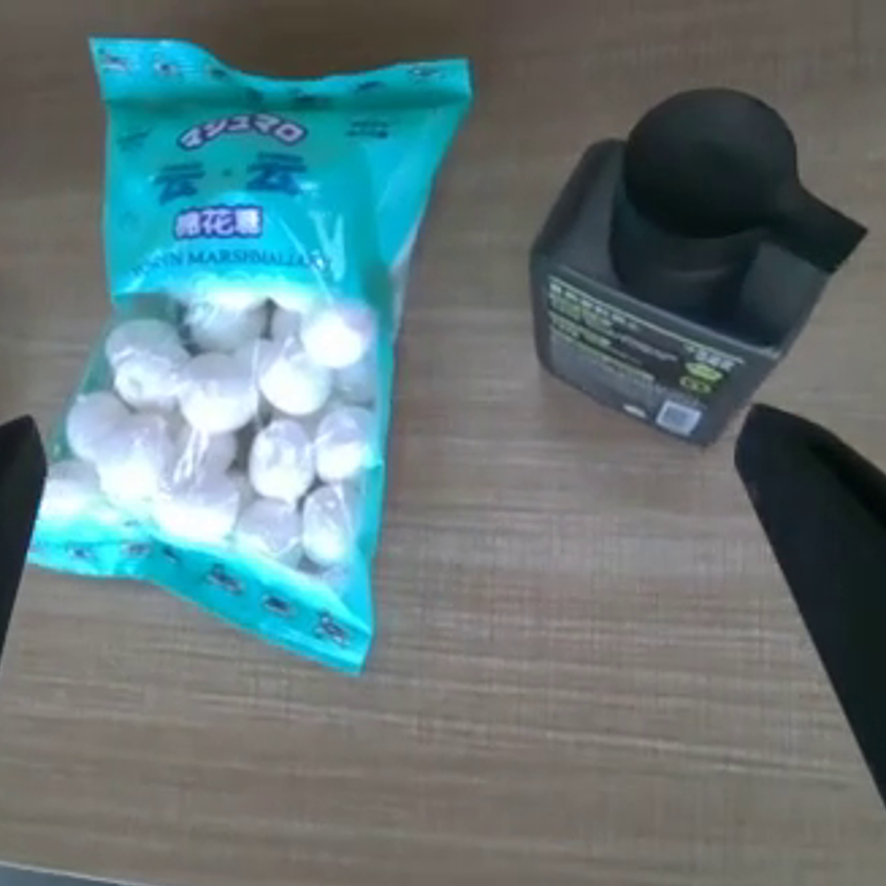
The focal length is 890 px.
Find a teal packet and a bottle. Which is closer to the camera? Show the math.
Teal packet: at (272, 172), depth: about 28.2 cm
Bottle: at (692, 247), depth: about 17.0 cm
Depths: 17.0 < 28.2
Closer to the camera: bottle
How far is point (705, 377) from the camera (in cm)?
21.7
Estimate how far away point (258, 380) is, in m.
0.29
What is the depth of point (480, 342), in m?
0.31
